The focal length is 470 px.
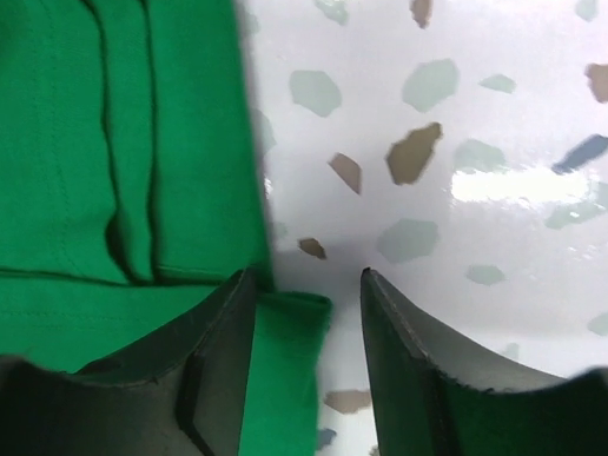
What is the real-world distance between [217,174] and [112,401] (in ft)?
0.338

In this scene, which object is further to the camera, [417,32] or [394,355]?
[417,32]

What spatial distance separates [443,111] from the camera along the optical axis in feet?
0.420

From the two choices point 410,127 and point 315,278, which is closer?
point 410,127

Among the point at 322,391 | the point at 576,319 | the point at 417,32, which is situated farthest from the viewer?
the point at 322,391

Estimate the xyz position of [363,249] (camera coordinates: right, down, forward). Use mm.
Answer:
(19, 7, 149)

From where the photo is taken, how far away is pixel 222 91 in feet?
0.432

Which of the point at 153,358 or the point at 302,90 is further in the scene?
the point at 302,90

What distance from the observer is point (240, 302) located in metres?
0.115

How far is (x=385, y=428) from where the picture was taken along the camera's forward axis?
100 mm

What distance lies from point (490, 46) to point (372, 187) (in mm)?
50

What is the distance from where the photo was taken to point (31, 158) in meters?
0.146

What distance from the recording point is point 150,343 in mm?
87

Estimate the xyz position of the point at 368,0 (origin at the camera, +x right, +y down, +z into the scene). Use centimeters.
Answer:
(1.7, -6.0, 12.0)

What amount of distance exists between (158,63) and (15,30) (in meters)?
0.042

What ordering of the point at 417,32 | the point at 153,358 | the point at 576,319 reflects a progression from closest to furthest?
1. the point at 153,358
2. the point at 417,32
3. the point at 576,319

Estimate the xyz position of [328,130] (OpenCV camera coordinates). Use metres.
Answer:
(0.007, -0.029, 0.136)

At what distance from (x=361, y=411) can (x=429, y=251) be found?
0.072 meters

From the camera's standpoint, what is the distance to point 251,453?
178 mm

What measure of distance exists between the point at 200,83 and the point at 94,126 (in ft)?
0.119

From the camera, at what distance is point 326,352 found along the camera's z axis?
0.549ft

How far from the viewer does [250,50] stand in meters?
0.130

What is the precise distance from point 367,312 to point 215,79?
0.260 ft
